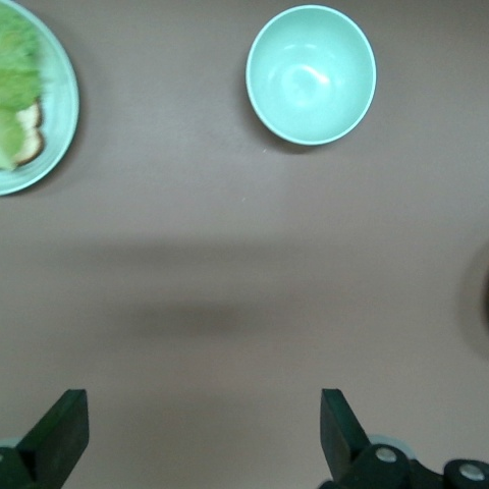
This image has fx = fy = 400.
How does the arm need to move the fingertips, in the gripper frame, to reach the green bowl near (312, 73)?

Travel 10.1 centimeters right, 23.3 centimeters up and 29.8 centimeters forward.

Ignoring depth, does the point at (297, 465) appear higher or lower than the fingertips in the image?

The point at (297, 465) is lower in the image.

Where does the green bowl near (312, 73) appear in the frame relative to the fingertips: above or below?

The green bowl near (312, 73) appears above the fingertips in the frame.

